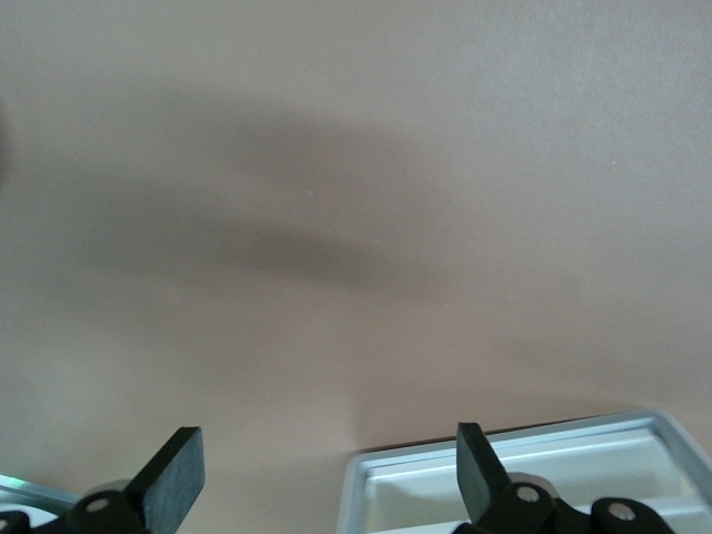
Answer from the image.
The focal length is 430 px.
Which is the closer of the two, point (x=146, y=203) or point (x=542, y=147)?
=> Point (x=542, y=147)
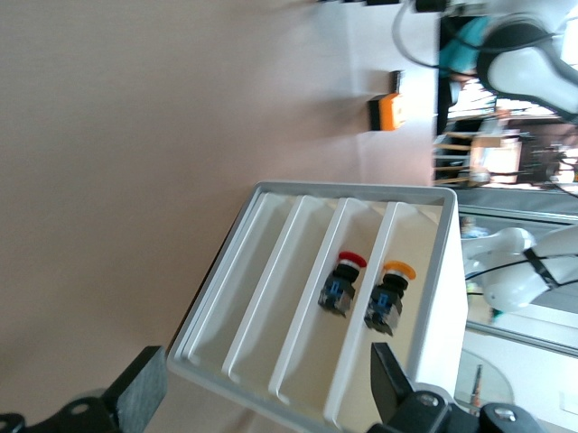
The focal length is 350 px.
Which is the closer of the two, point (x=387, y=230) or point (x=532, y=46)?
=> Point (x=387, y=230)
